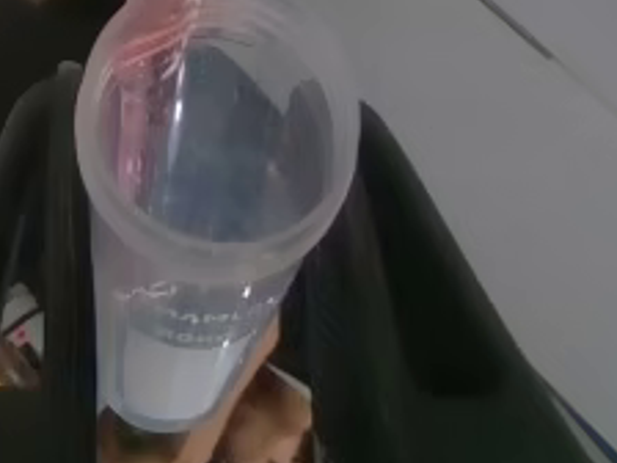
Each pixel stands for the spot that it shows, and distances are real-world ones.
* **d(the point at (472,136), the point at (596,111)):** 9 cm
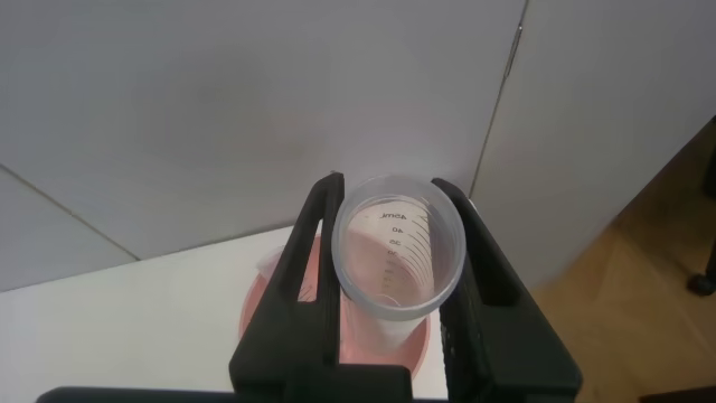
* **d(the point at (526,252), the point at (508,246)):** 9 cm
